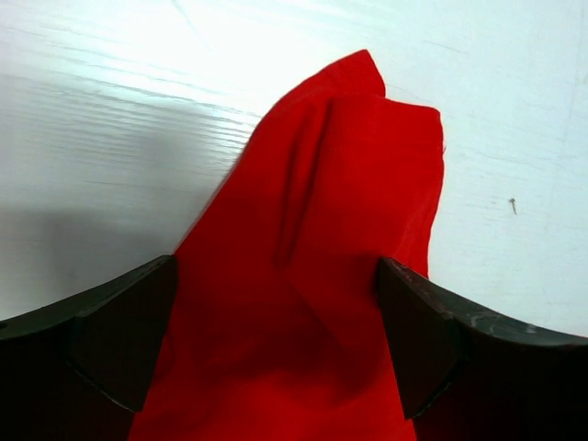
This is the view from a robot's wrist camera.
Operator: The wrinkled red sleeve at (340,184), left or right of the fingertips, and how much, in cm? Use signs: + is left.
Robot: -2.7
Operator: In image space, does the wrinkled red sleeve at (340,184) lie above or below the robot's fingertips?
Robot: above
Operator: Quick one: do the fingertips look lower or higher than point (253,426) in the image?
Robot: higher
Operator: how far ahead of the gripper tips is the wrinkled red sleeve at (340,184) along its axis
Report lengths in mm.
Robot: 26
